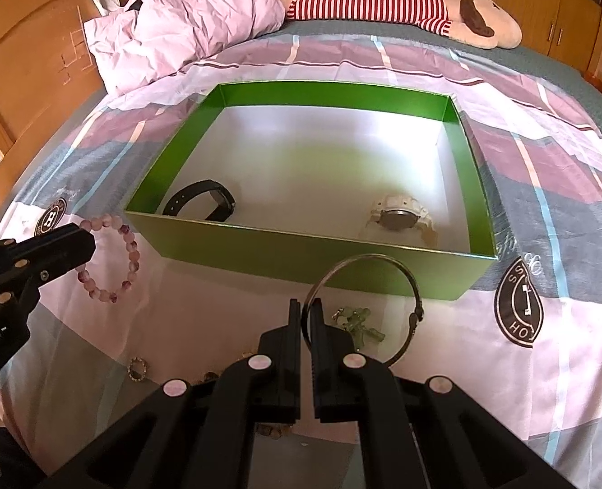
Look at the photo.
I'd like the distance from the camera to the surface at [199, 81].
About 0.468 metres
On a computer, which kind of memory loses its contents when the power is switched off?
RAM
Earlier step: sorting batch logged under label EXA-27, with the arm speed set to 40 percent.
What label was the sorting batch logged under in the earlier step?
EXA-27
Depth estimate for the white watch near [397, 218], please.
About 0.211 metres
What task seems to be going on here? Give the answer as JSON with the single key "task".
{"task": "putting jewelry and watches into a box"}
Which one is farther, camera-wise: the surface at [330, 116] or the surface at [216, 11]?
The surface at [216, 11]
Which of the black watch near [201, 207] and the green box near [312, 254] is at the front, depth-wise?
The green box
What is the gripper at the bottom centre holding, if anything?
It is holding a thin, silvery, ring-shaped band.
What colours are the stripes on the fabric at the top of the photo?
The stripes are red and white.
